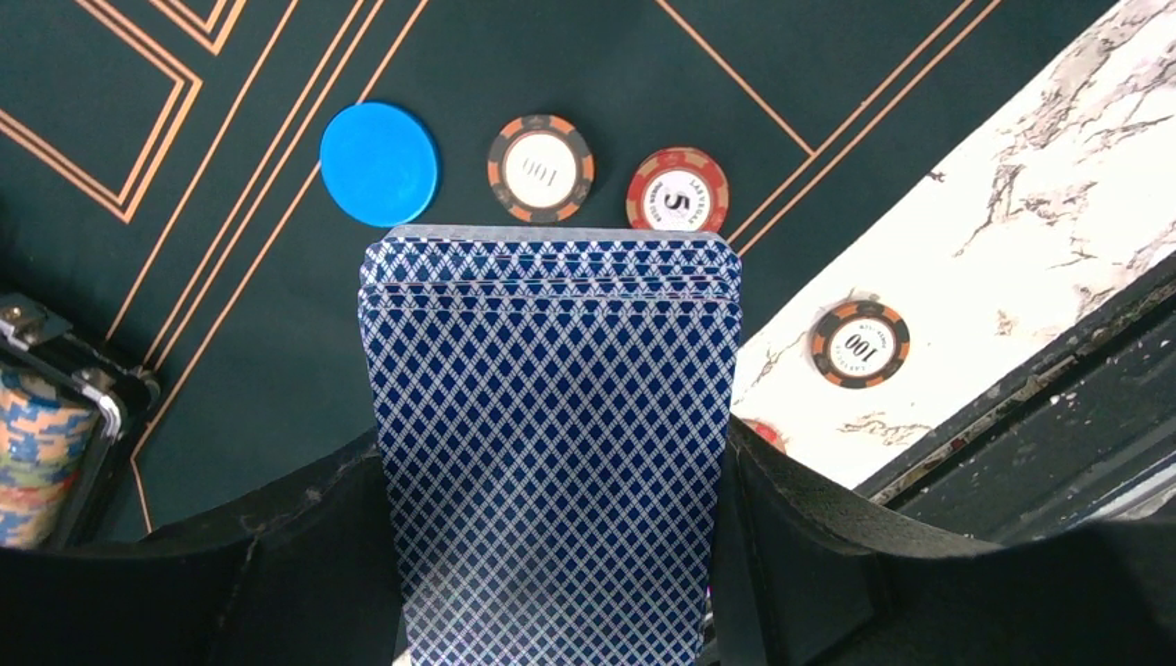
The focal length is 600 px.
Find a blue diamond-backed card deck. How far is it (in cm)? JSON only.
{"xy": [549, 336], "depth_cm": 10.1}
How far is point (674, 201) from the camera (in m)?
0.238
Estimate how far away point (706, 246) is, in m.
0.100
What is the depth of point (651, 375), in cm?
10.4
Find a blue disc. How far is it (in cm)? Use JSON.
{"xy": [377, 151], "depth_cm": 24.6}
